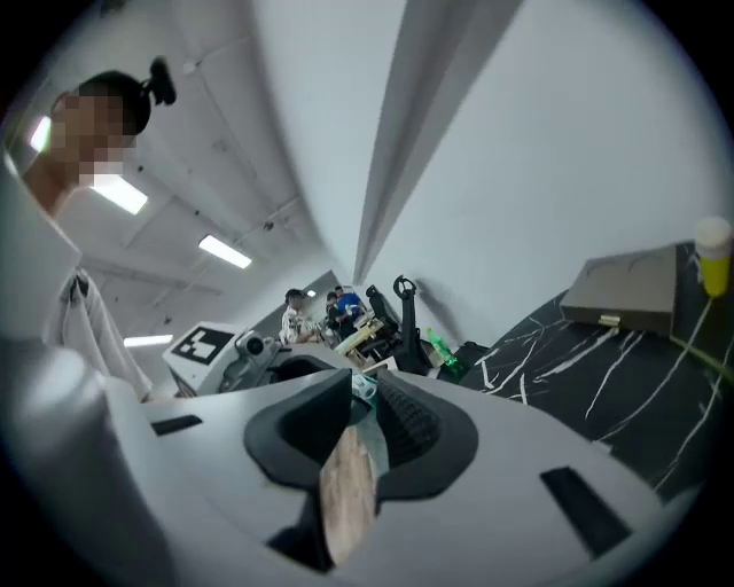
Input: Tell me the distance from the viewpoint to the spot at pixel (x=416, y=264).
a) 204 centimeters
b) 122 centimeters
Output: b)
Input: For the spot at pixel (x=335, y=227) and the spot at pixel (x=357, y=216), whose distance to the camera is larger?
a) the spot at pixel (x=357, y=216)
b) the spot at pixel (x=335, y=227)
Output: b)
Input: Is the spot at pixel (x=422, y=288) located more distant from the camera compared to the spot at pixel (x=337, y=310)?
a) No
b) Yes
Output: a)
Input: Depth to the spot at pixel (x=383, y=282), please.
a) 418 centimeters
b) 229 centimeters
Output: b)
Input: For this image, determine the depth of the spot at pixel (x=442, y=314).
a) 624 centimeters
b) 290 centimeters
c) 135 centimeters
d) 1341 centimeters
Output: c)
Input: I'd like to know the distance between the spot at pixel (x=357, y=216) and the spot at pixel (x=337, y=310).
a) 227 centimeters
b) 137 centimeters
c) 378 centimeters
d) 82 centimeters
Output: a)
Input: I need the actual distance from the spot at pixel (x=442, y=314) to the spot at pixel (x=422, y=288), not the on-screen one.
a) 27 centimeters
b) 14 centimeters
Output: a)
